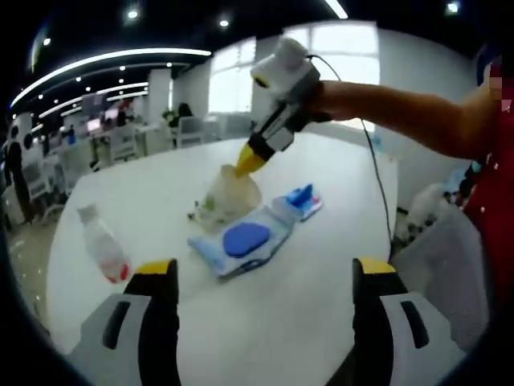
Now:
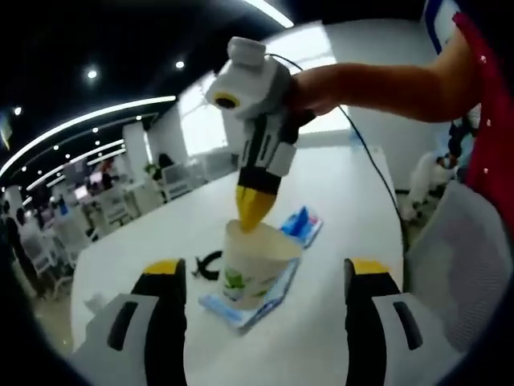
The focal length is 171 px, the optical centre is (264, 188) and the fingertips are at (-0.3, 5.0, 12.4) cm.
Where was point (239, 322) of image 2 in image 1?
[221, 271]
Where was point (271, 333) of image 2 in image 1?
[252, 289]
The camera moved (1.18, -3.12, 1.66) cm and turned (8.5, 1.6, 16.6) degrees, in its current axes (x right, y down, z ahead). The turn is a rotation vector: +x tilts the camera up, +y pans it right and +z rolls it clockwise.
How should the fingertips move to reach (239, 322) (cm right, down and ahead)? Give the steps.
Match in image 1: (221, 271)
Lens distortion: too large to triangulate
Estimated depth ≈ 20.9 cm
Right of the camera ≈ -3.9 cm
Down from the camera ≈ 21.4 cm
From the fingertips = (right, down, depth) - fingertips = (-3.9, 21.4, 20.9) - (-0.3, 5.0, 12.4) = (-3.6, 16.4, 8.5) cm
Between the fingers? no
